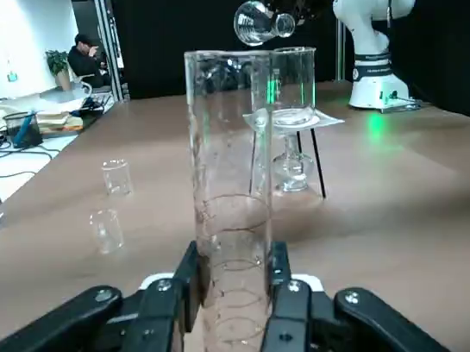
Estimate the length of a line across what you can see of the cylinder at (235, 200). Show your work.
True size ~ 2.8 cm
Opposite edges: (194, 202), (270, 199)
Apparent size = sqrt((270 - 194)**2 + (202 - 199)**2) = 76 px
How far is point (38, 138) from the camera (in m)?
1.059
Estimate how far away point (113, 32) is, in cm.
153.2
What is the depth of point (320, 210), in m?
0.540
